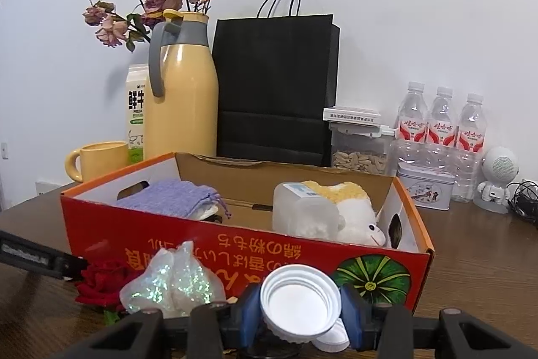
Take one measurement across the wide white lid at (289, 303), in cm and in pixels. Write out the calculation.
Real size: about 3.2 cm
Edge pixels: (260, 303), (341, 303)
Size in the image = 341 - 260 = 81 px
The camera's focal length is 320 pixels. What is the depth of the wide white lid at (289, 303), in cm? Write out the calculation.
Depth = focal length * real size / size in the image = 320 * 3.2 / 81 = 12.6 cm
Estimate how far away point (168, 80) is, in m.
0.443
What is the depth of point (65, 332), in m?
0.172
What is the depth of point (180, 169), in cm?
44.8
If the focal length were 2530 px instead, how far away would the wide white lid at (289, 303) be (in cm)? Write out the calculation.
Depth = focal length * real size / size in the image = 2530 * 3.2 / 81 = 100.0 cm
